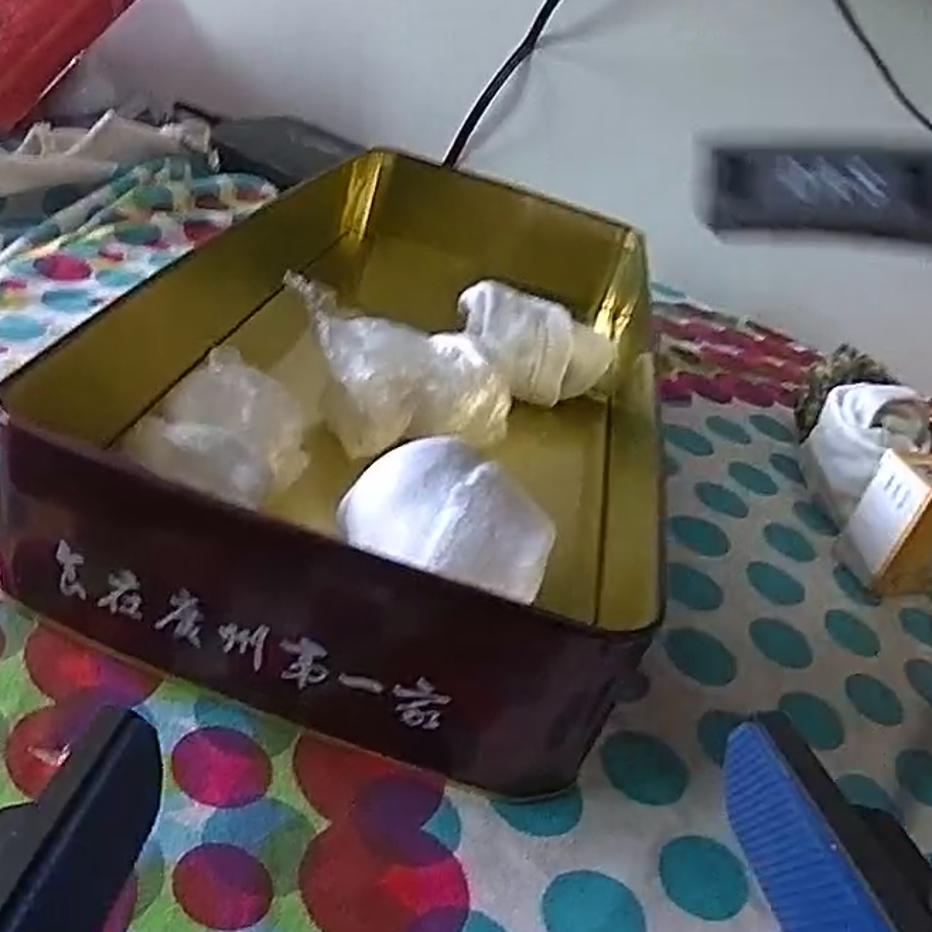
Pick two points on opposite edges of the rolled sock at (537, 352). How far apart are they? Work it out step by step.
Real span: about 6.4 cm
Edge pixels: (458, 302), (593, 387)
Span in the image = sqrt((593 - 458)^2 + (387 - 302)^2) = 160 px
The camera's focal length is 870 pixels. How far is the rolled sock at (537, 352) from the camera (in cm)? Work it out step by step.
Depth = focal length * real span / span in the image = 870 * 6.4 / 160 = 34.8 cm
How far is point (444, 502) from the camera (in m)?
0.198
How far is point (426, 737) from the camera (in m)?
0.186
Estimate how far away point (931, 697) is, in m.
0.265
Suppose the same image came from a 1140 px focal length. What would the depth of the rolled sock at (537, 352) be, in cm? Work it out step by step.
Depth = focal length * real span / span in the image = 1140 * 6.4 / 160 = 45.6 cm
